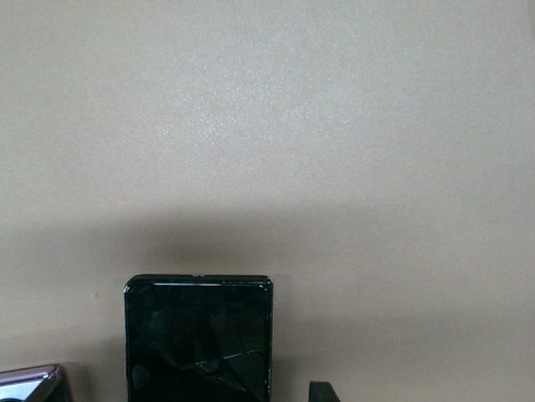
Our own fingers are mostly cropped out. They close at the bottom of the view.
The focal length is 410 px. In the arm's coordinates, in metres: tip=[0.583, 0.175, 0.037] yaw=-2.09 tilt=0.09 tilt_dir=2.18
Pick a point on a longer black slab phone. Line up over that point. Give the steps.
Longer black slab phone: pixel (197, 330)
Where the gripper would land: (195, 352)
Gap right in the image ≈ 0.002 m
Gap up in the image ≈ 0.011 m
Image right, in the arm's axes = (cos(yaw), sin(yaw)) = (cos(-2.09), sin(-2.09)) = (-0.496, -0.868)
Image up, in the arm's axes = (-sin(yaw), cos(yaw)) = (0.868, -0.496)
Move = gap right × image right + gap up × image up = 0.002 × (-0.496, -0.868) + 0.011 × (0.868, -0.496) = (0.009, -0.007) m
Target = tip + move = (0.583, 0.175) + (0.009, -0.007) = (0.592, 0.168) m
Distance to move = √(0.009² + (-0.007)²) = 0.011 m
Already lined up (within 0.02 m)? 0.011 < 0.02, so yes
